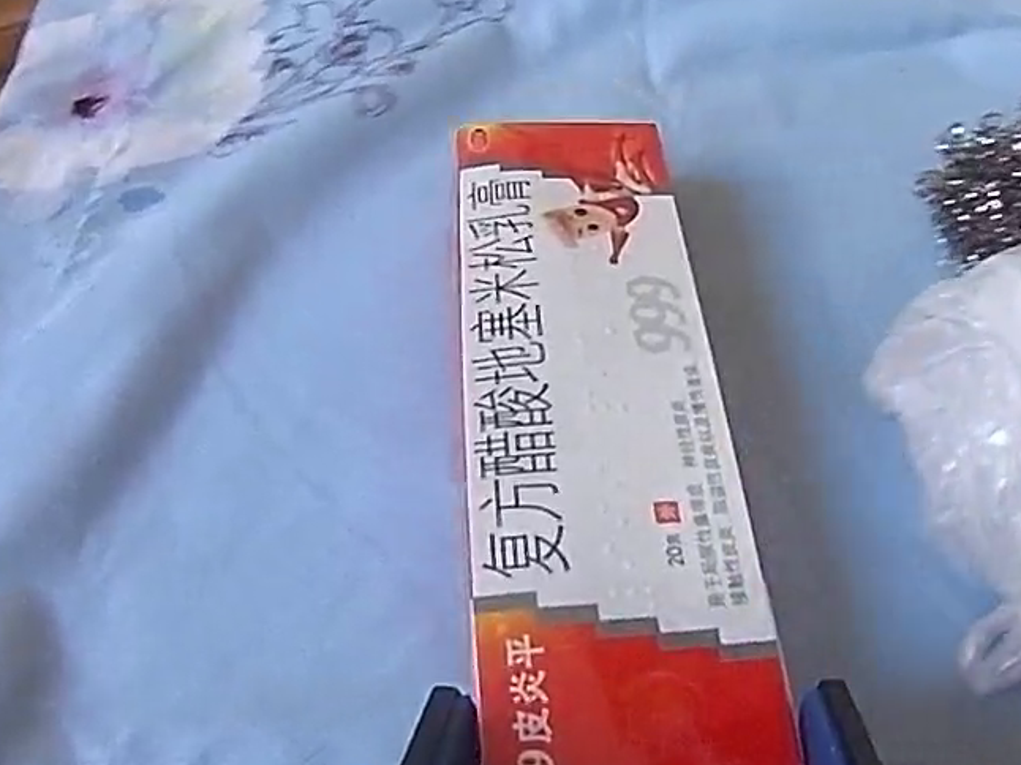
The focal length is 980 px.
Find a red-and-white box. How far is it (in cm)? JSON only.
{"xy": [628, 661], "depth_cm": 12.2}
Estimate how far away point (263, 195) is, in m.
0.196
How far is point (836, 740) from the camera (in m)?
0.106
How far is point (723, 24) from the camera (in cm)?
24.1
